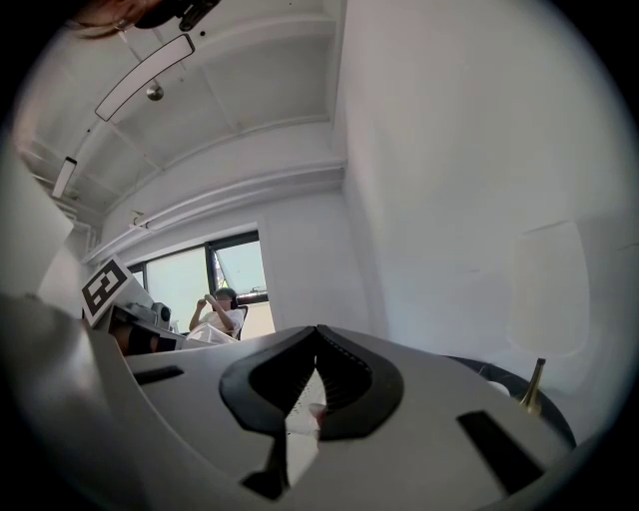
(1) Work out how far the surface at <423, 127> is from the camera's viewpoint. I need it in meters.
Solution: 0.369 meters from the camera.
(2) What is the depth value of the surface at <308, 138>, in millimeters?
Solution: Maybe 1667 millimeters.
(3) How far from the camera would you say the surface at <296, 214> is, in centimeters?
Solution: The depth is 166.4 centimeters.
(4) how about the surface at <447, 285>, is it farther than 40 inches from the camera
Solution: No.
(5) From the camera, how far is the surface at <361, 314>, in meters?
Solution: Approximately 1.562 meters.
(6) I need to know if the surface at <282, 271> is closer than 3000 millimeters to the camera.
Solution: Yes.
